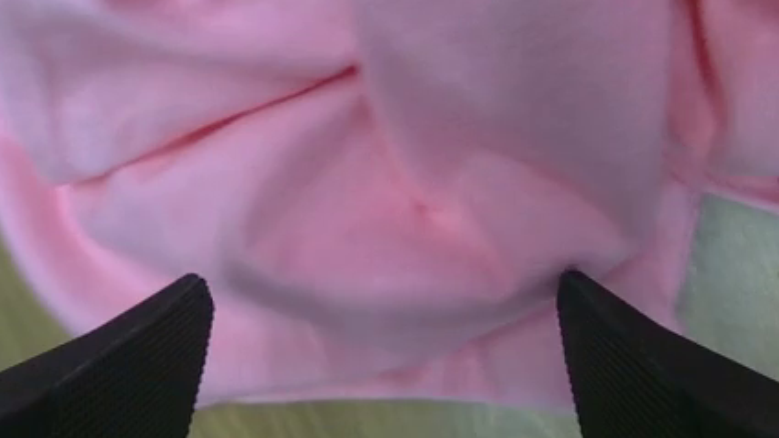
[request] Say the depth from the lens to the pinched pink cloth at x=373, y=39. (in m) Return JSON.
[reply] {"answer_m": 0.126}
